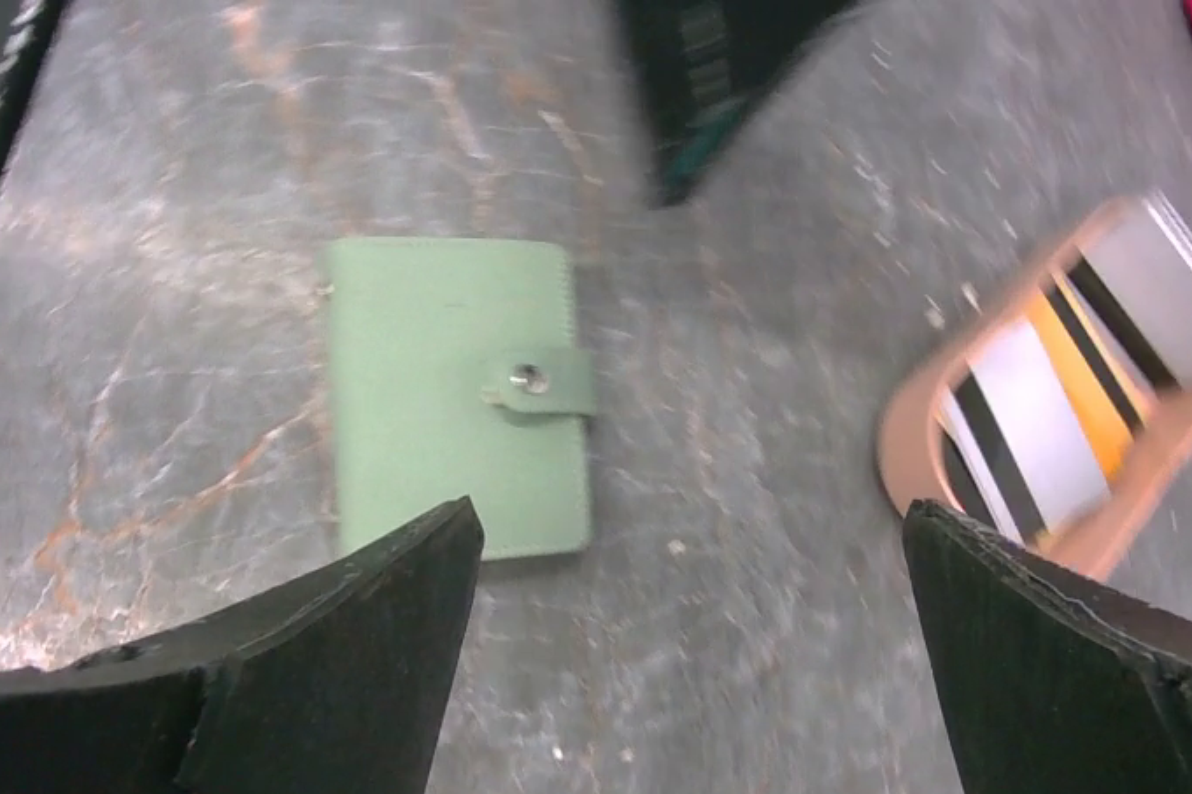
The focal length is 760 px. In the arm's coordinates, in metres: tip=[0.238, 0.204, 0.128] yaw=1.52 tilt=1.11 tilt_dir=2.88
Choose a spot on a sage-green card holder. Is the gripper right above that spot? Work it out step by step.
Sage-green card holder: at (460, 367)
Going straight down, the gripper lands at: (562, 528)
Offset right in the picture ≈ -0.036 m
Offset up in the picture ≈ 0.050 m
Picture right, in the arm's axes = (cos(yaw), sin(yaw)) = (cos(1.52), sin(1.52)) = (0.051, 0.999)
Picture up, in the arm's axes = (-sin(yaw), cos(yaw)) = (-0.999, 0.051)
Move = offset right × picture right + offset up × picture up = -0.036 × (0.051, 0.999) + 0.050 × (-0.999, 0.051) = (-0.052, -0.033) m
Goal = tip + move = (0.238, 0.204) + (-0.052, -0.033) = (0.186, 0.171) m
Length of the move = √((-0.052)² + (-0.033)²) = 0.062 m
Lined up (within 0.02 m)? 0.062 ≥ 0.02, so no
